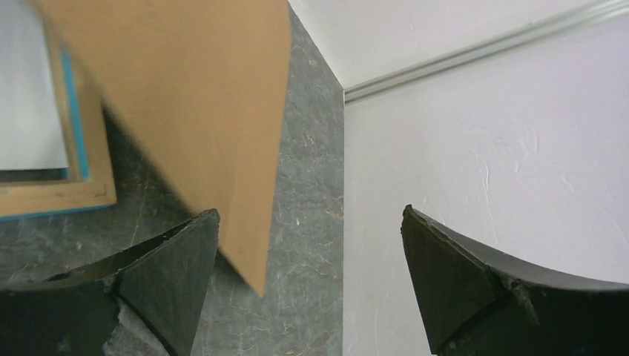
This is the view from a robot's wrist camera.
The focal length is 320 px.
left or right for the white sheet near 31,135
Answer: left
Distance from the jaw tips to the white sheet near 31,135 along the approach axis, in cm?
Answer: 5.6
